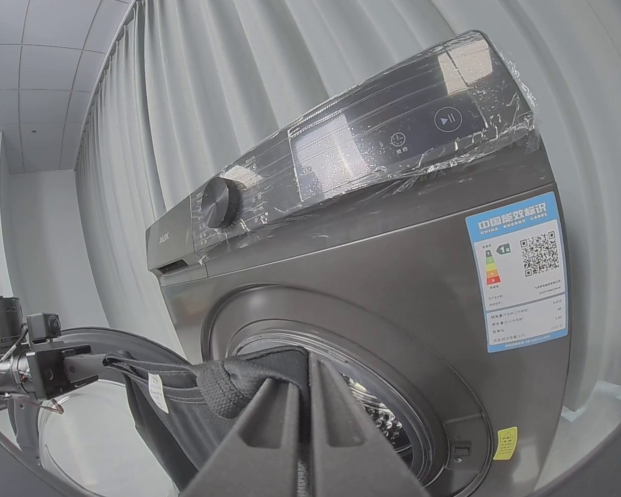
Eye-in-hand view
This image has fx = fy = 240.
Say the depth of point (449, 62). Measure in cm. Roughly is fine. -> approx. 13 centimetres
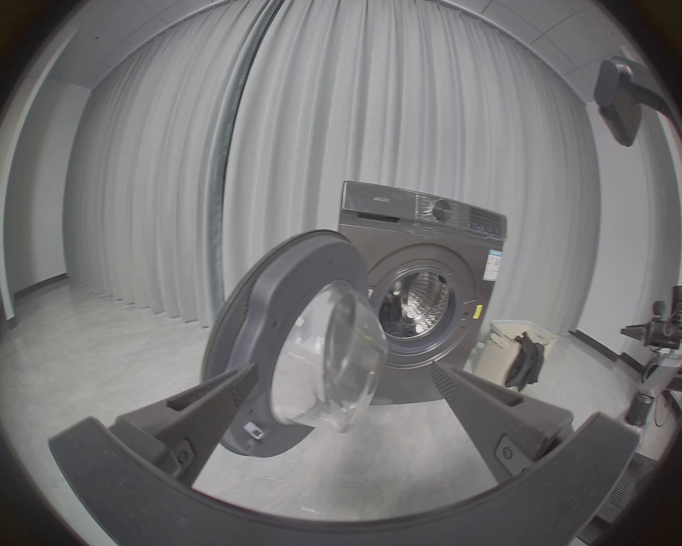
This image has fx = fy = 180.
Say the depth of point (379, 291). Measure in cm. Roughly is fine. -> approx. 56 centimetres
